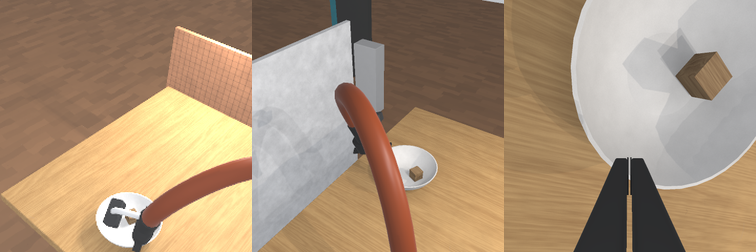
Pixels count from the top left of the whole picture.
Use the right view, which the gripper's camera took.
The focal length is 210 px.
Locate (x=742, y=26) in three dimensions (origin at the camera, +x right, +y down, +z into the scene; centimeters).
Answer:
(10.2, -9.1, 19.3)

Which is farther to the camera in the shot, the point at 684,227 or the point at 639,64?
the point at 684,227

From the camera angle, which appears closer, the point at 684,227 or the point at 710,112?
the point at 710,112

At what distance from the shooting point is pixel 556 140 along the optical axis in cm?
18.7

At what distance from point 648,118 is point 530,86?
109mm

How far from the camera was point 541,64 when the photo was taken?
6.60 inches

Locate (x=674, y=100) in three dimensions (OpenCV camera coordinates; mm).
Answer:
(45, -26, 215)

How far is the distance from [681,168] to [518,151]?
145mm

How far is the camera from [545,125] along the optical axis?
7.10 inches

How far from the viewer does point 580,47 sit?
5.13 inches

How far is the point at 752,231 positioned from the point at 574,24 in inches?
14.72

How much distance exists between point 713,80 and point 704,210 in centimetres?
17.7

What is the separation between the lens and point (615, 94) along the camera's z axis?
0.188 m

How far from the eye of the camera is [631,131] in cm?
19.5

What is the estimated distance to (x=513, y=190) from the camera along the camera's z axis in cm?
18.4

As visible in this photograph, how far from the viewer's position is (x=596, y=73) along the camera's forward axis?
16.3 cm
